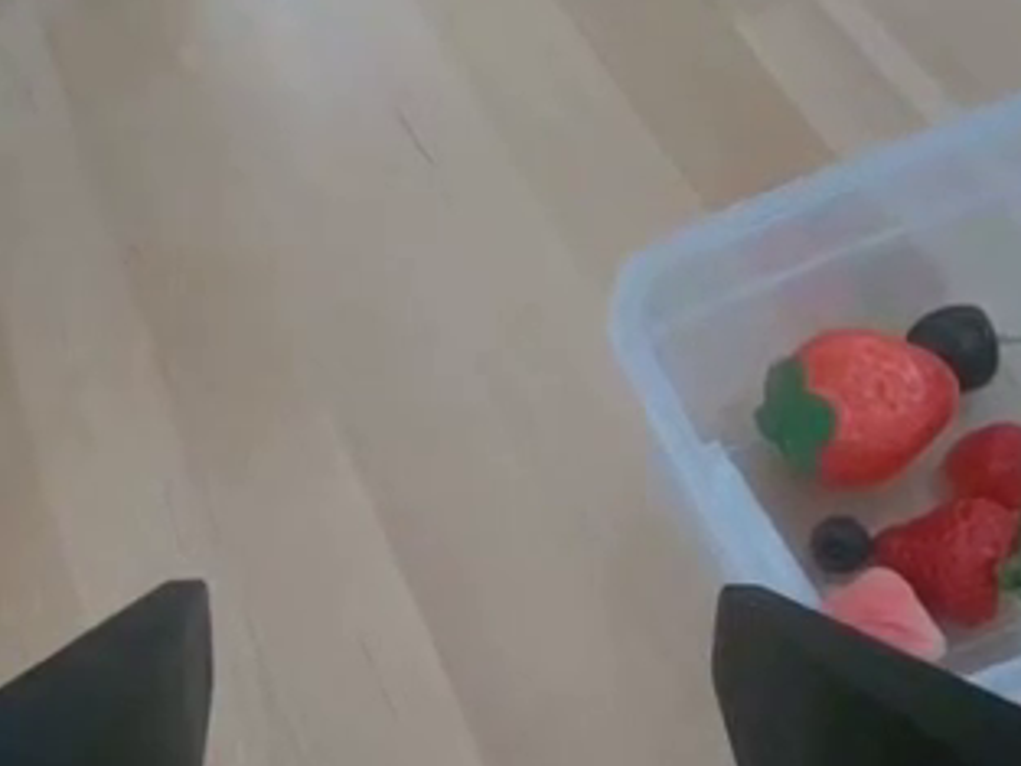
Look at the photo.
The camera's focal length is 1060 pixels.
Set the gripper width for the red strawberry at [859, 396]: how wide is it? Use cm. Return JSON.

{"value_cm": 4.4}

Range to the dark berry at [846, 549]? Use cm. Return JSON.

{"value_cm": 29.2}

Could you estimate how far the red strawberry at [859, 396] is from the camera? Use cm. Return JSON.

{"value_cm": 27.6}

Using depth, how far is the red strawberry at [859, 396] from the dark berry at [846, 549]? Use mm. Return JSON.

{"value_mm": 45}

